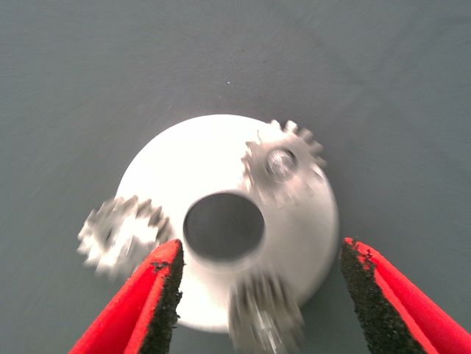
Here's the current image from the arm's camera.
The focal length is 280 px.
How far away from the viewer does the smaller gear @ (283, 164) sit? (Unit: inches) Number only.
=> 6.3
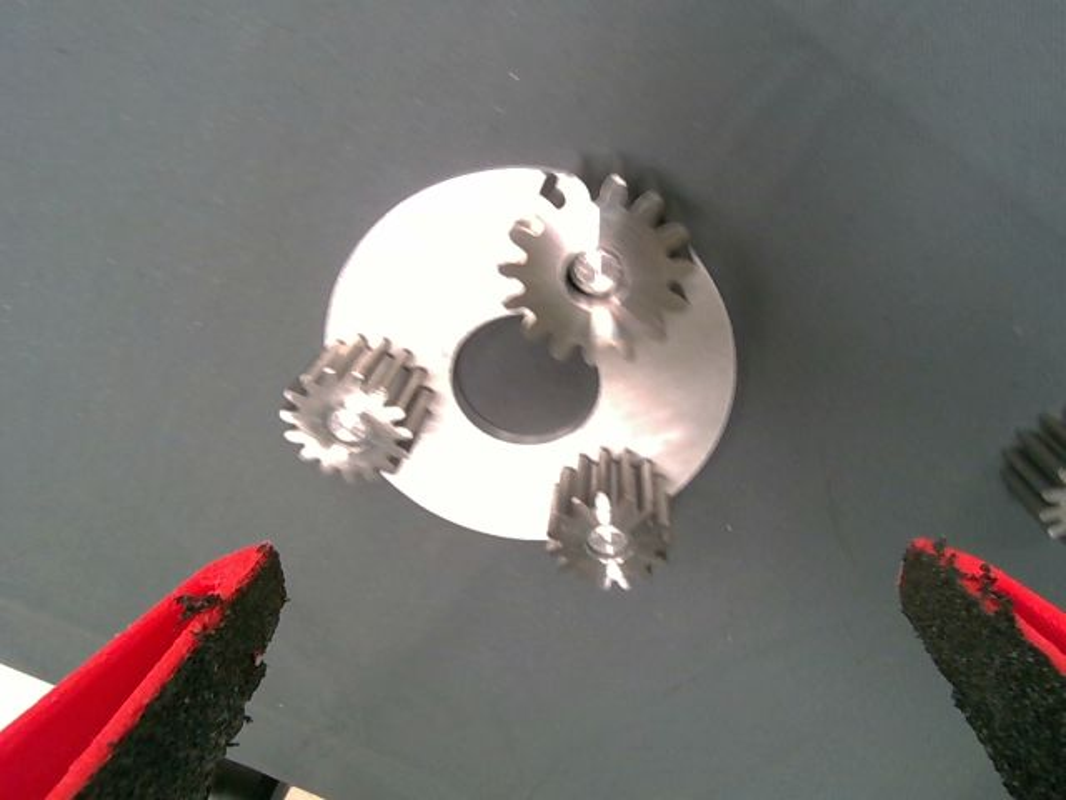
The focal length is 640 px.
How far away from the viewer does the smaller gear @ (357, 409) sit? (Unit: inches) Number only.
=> 7.5
